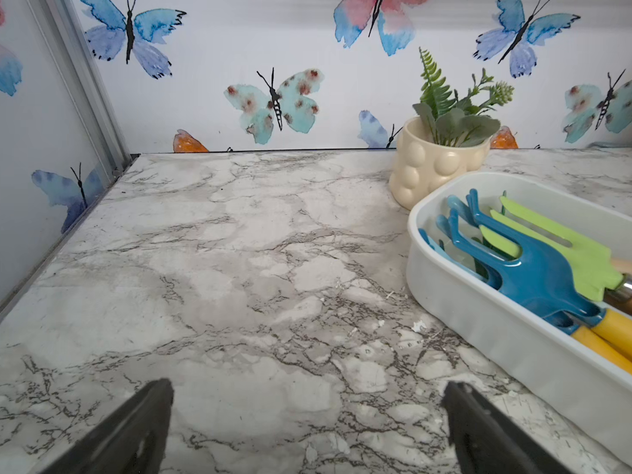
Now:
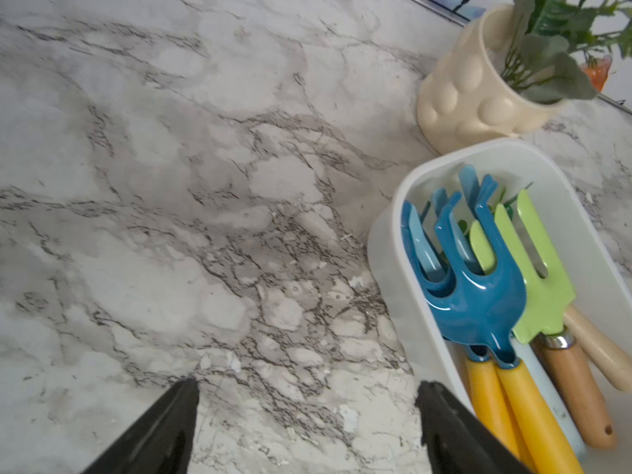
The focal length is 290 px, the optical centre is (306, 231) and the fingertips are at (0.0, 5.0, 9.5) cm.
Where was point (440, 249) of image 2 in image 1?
[470, 257]
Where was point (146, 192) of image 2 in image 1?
[215, 319]
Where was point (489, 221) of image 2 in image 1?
[491, 220]
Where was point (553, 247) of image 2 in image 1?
[558, 222]
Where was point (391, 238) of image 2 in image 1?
[427, 257]
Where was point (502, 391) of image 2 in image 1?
[609, 344]
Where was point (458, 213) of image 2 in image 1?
[466, 232]
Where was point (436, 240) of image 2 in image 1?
[462, 253]
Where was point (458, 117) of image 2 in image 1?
[425, 182]
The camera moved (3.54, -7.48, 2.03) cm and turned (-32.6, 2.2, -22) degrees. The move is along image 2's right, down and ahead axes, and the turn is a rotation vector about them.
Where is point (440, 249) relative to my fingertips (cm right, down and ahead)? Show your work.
Same point in image 1: (470, 257)
Lens distortion: small
Without the rotation = (470, 257) rotated by (32.6, -2.2, 22) degrees = (474, 151)
Disparity in y = 151 - 249 = -98 px
Pixels from centre = 151 - 231 = -80 px
Depth = (focal length * move down - pixels from centre * move ahead) / disparity = (290 * (-7.48) - (-80) * 2.03) / (-98) = (-2169.2 - (-162.4)) / (-98) = -2006.8 / (-98) = 20.5 cm
Right of the camera = (x - centre x) * depth / focal length = (440 - 306) * 20.5 / 290 = 9.5 cm
Down from the camera = (y - centre y) * depth / focal length = (249 - 231) * 20.5 / 290 = 1.3 cm
Offset = (right, down, depth) - fingertips = (9.5, 1.3, 20.5) - (0.0, 5.0, 9.5) = (9.5, -3.7, 11.0) cm
Between the fingers? no
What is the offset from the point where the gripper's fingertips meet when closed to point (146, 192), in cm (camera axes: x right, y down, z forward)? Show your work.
Same point in image 1: (215, 319)
Lens distortion: small, but non-square pixels can throw off triangulation
Depth: about 20.6 cm
Right of the camera: about -11.4 cm
Down from the camera: about -2.6 cm
Offset = (right, down, depth) - fingertips = (-11.4, -2.6, 20.6) - (0.0, 5.0, 9.5) = (-11.4, -7.6, 11.1) cm
Between the fingers? no
